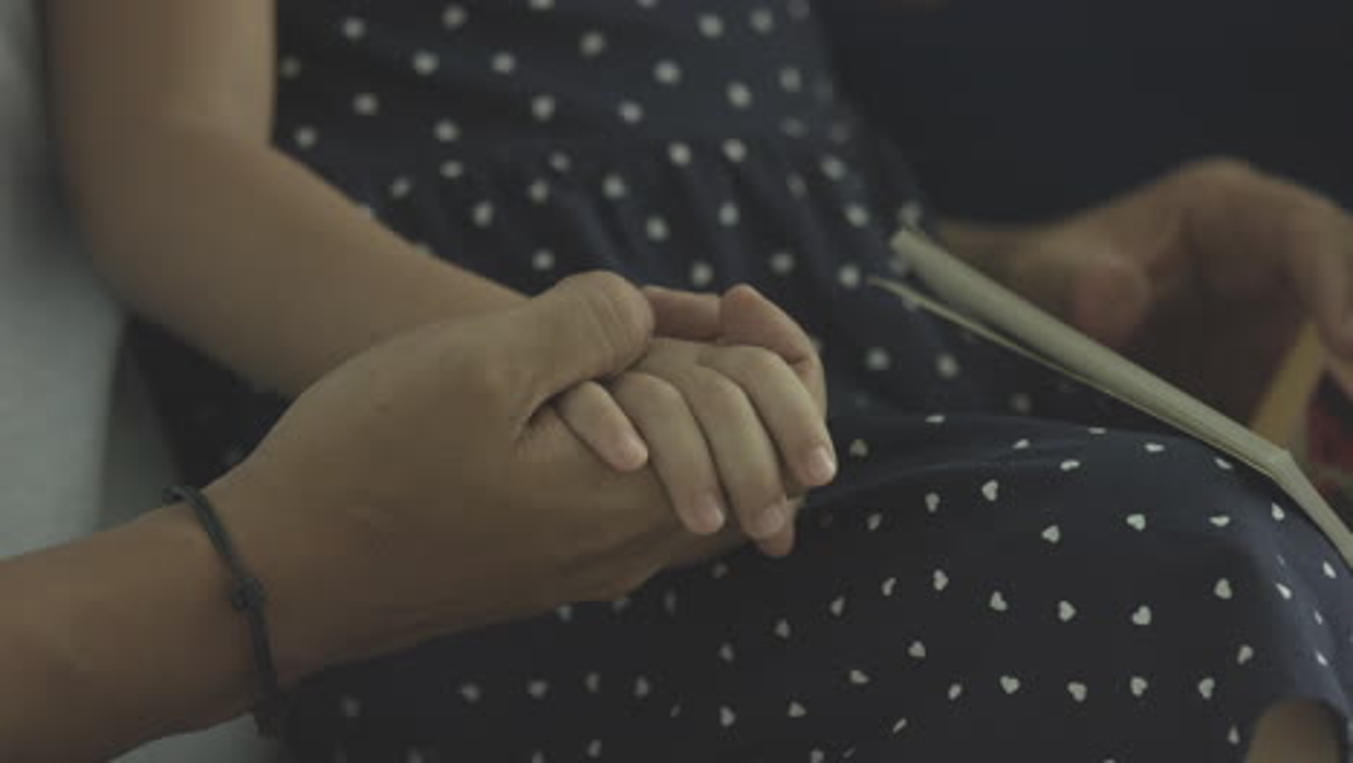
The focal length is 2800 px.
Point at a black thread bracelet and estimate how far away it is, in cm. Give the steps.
Position in the image: (247, 605)
Opposite edges: (198, 489), (281, 735)
Span in the image = sqrt((281 - 198)^2 + (735 - 489)^2) = 260 px
True span ≈ 6.6 cm
Distance = focal length * true span / span in the image = 2800 * 6.6 / 260 = 71.1 cm
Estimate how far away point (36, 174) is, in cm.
82.8
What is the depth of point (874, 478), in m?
0.794
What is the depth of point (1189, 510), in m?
0.736
